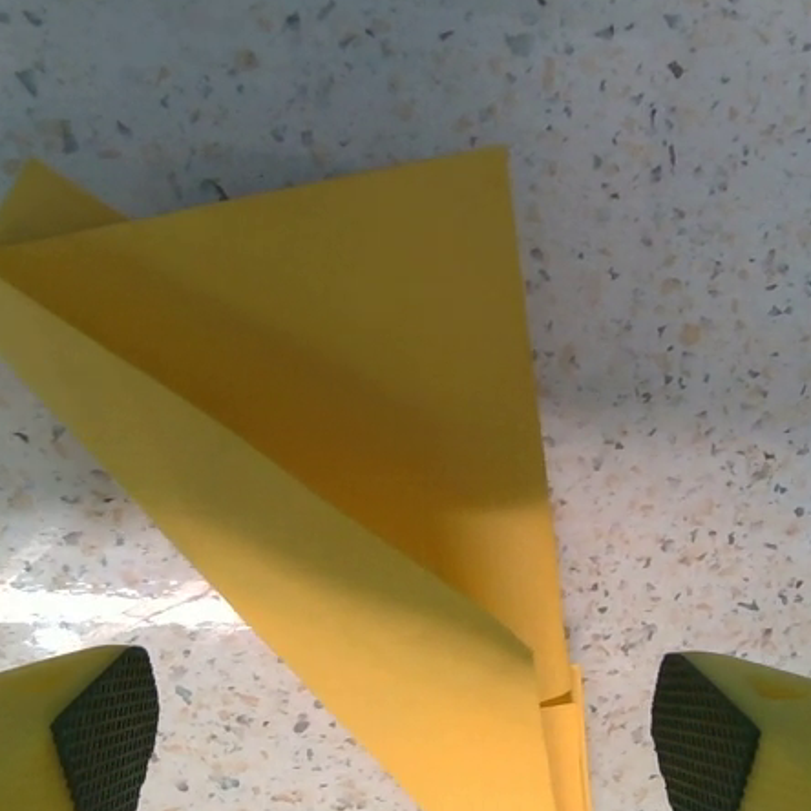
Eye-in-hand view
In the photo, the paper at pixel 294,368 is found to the left of the gripper.
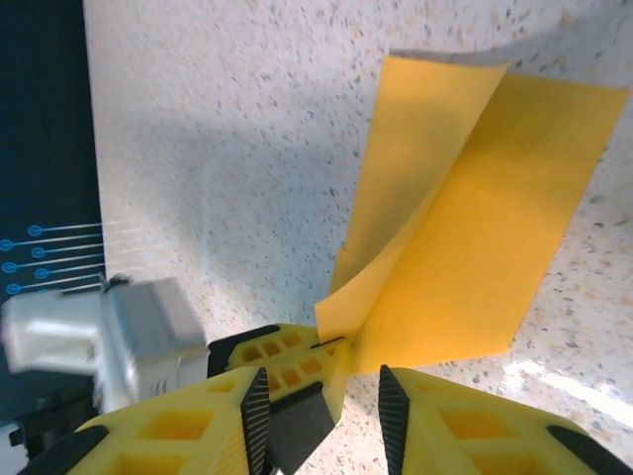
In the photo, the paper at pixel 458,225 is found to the right of the gripper.
